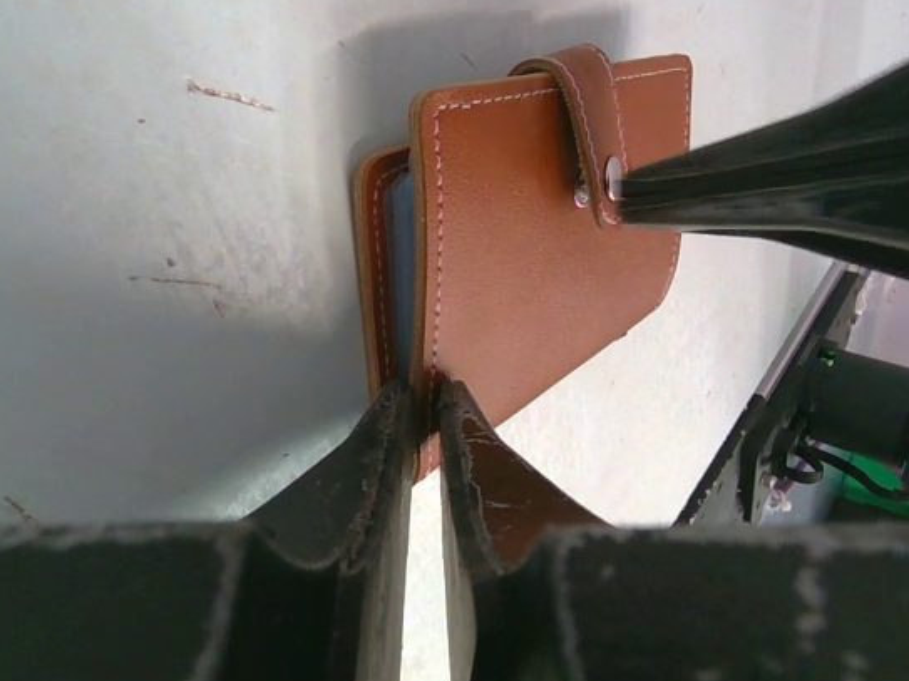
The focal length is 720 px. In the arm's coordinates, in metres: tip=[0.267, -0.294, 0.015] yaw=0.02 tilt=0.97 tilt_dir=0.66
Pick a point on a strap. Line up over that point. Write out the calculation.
Strap: pixel (581, 69)
Going straight down, the gripper lands at: (392, 380)
Error right in the picture: about 0.037 m
Error up in the picture: about 0.062 m
Picture right, in the arm's axes = (cos(yaw), sin(yaw)) = (cos(0.02), sin(0.02)) = (1.000, 0.020)
Picture up, in the arm's axes = (-sin(yaw), cos(yaw)) = (-0.020, 1.000)
Move = error right * picture right + error up * picture up = 0.037 * (1.000, 0.020) + 0.062 * (-0.020, 1.000) = (0.036, 0.063) m
Target = tip + move = (0.267, -0.294) + (0.036, 0.063) = (0.303, -0.231) m
Distance to move = sqrt(0.036^2 + 0.063^2) = 0.073 m
Lined up before moving (within 0.02 m)? 0.073 >= 0.02, so no
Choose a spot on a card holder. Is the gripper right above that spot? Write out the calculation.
Card holder: pixel (508, 278)
Going straight down, the gripper lands at: (392, 380)
Error right in the picture: about 0.019 m
Error up in the picture: about 0.022 m
Picture right, in the arm's axes = (cos(yaw), sin(yaw)) = (cos(0.02), sin(0.02)) = (1.000, 0.020)
Picture up, in the arm's axes = (-sin(yaw), cos(yaw)) = (-0.020, 1.000)
Move = error right * picture right + error up * picture up = 0.019 * (1.000, 0.020) + 0.022 * (-0.020, 1.000) = (0.019, 0.022) m
Target = tip + move = (0.267, -0.294) + (0.019, 0.022) = (0.286, -0.272) m
Distance to move = sqrt(0.019^2 + 0.022^2) = 0.029 m
Lined up (within 0.02 m)? 0.029 >= 0.02, so no
